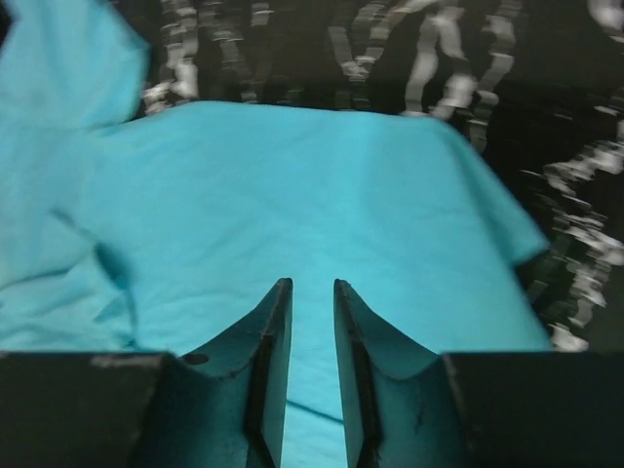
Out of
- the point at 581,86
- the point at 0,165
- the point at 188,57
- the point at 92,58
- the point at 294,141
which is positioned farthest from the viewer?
the point at 0,165

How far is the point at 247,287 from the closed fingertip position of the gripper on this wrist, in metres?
0.193

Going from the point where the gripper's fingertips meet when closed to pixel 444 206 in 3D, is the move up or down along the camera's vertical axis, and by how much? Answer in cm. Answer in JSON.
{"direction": "up", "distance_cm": 4.1}

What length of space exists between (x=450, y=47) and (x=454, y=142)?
62mm

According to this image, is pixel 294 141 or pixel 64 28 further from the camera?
pixel 64 28

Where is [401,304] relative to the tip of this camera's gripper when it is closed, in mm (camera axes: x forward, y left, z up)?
(138, -66, -31)

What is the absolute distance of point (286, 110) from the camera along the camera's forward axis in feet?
0.959

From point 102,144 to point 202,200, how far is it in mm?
121

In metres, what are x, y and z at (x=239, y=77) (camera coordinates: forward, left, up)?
(0.304, 0.061, 0.128)

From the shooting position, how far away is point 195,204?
33.6 centimetres

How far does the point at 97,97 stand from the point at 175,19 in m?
0.108

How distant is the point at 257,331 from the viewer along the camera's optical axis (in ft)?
0.303

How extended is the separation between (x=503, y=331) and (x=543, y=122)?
0.462 feet

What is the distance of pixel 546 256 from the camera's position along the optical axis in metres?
0.249

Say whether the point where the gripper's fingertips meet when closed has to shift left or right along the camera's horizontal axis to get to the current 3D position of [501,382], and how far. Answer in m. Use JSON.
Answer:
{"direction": "right", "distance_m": 0.018}

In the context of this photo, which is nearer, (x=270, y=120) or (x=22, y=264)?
(x=270, y=120)

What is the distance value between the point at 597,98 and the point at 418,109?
0.104 metres

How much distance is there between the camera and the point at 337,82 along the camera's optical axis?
0.910 ft

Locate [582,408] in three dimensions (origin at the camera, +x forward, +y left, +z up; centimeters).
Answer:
(3.1, -2.2, -1.4)

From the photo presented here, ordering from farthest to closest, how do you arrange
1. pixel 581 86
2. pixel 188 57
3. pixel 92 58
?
pixel 92 58, pixel 188 57, pixel 581 86

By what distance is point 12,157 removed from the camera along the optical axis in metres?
0.408

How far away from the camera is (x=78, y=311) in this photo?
395mm

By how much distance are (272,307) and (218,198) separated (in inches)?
9.17

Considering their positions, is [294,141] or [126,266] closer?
[294,141]

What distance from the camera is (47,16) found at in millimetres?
359

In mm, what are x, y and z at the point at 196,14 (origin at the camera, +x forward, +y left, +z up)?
(308, 97, 182)

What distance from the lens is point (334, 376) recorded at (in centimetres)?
31.7
